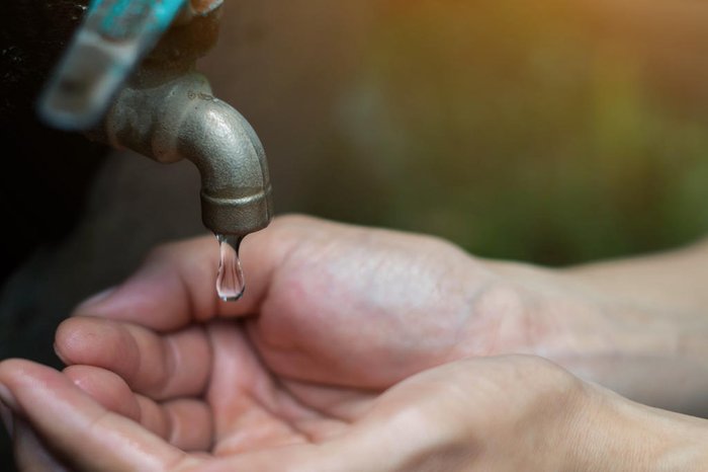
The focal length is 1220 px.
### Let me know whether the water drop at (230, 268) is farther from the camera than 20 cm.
yes

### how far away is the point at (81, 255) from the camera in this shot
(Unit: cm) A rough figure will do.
41

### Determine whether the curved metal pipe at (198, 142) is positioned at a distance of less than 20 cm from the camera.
no

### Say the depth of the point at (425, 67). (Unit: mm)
522

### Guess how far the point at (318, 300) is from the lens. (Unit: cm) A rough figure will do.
42

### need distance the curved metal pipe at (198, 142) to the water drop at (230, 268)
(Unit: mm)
70

